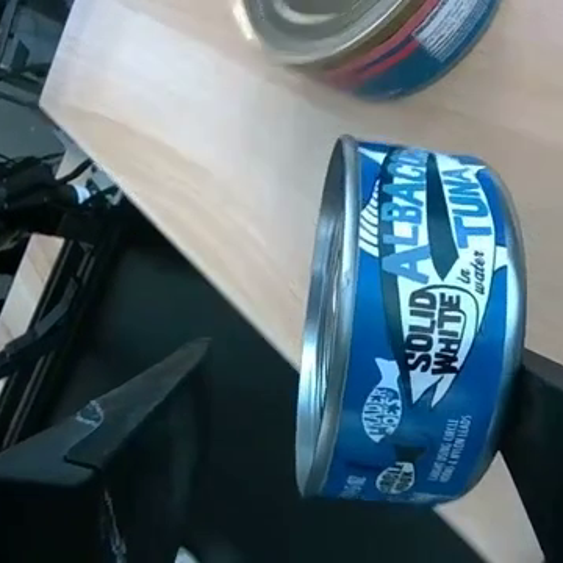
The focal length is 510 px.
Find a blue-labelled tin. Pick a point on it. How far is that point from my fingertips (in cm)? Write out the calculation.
Where the fingertips would meet: at (363, 365), depth ≈ 10.9 cm
Blue-labelled tin: at (416, 299), depth ≈ 8.6 cm
Forward = object depth − fingertip depth = 8.6 − 10.9 = -2.3 cm
Right of the fingertips ≈ 0.7 cm
Down from the fingertips ≈ -1.5 cm
Straight-line distance = √(forward² + right² + down²) = √((-2.3)² + 0.7² + (-1.5)²) = 2.8 cm
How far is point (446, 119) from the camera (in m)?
0.17
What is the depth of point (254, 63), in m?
0.23
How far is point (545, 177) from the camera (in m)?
0.14
